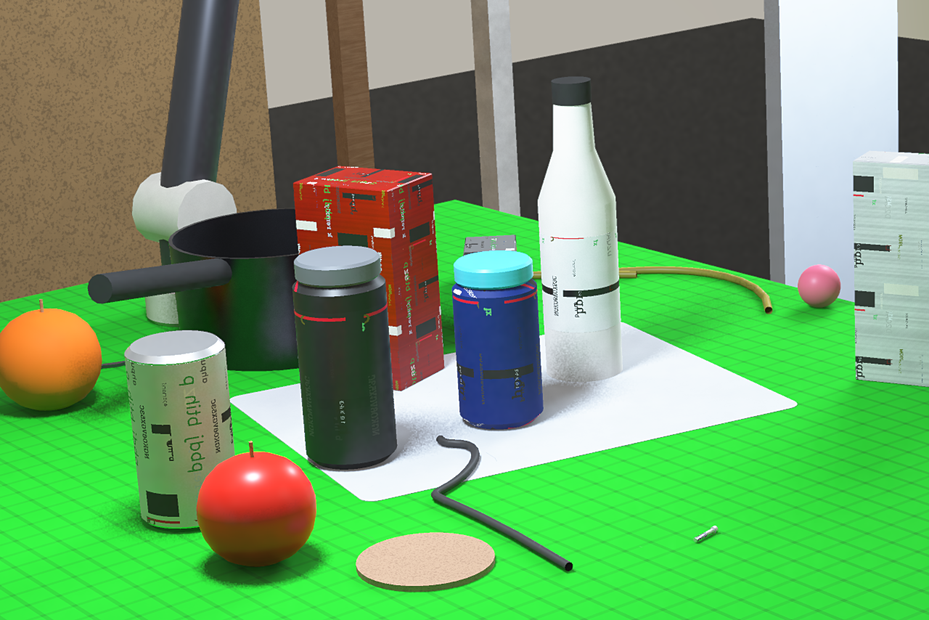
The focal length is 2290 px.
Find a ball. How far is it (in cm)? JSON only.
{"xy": [819, 286], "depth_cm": 191.3}
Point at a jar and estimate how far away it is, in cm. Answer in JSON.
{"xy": [344, 357], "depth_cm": 158.5}
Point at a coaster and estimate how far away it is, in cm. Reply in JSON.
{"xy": [425, 562], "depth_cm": 143.1}
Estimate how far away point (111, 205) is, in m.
3.46
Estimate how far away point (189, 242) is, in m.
1.94
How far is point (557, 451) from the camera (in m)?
1.62
